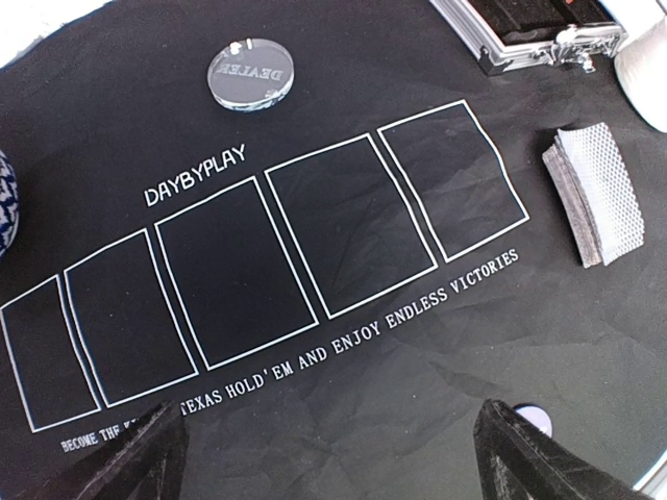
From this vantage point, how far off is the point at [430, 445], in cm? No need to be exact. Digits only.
18
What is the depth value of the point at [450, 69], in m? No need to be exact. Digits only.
0.23
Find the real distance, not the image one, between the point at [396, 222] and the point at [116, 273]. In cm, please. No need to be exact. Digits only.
18
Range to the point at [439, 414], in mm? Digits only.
187
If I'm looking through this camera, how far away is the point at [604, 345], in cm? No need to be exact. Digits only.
20
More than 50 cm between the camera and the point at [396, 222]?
No.
